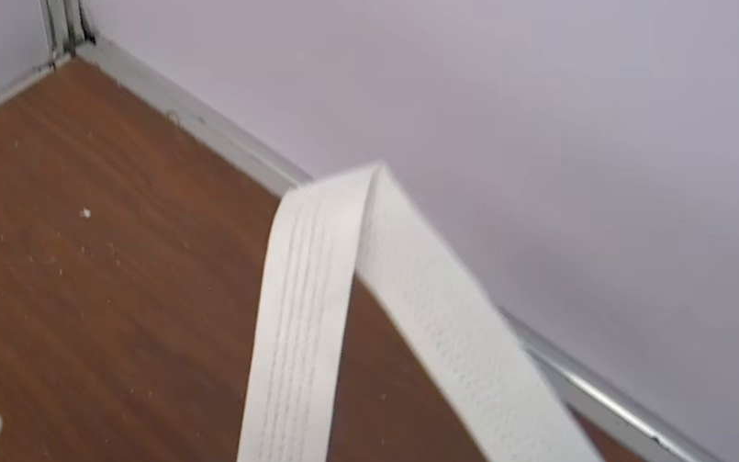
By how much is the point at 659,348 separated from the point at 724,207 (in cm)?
10.7

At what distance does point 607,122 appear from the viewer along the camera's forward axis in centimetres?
42.7

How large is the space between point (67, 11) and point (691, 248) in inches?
23.32

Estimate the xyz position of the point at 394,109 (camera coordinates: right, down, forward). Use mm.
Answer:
(12, -80, 499)

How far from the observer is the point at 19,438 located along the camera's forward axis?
386mm

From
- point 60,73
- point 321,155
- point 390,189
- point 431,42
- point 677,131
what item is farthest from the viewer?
point 60,73

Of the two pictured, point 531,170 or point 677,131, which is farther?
point 531,170

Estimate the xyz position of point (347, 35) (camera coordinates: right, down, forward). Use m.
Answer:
(-0.022, -0.130, 0.489)

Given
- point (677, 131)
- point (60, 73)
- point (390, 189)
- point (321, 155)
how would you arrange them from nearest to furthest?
point (390, 189) → point (677, 131) → point (321, 155) → point (60, 73)

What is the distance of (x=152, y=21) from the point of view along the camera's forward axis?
0.605 meters

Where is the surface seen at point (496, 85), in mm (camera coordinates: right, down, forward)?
(73, -82, 450)

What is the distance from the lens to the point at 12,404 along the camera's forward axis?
400mm

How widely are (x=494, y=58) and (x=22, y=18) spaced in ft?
1.541

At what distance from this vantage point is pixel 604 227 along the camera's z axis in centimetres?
45.8

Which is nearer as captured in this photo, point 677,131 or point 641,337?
point 677,131

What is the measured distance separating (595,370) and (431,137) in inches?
8.02

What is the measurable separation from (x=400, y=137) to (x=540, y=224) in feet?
0.375

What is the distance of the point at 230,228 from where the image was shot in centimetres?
56.8

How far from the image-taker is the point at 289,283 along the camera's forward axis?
7.15 inches

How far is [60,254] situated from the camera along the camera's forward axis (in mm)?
496

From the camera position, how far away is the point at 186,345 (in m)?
0.478

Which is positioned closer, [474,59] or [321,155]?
[474,59]

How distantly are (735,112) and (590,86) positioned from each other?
0.228 feet
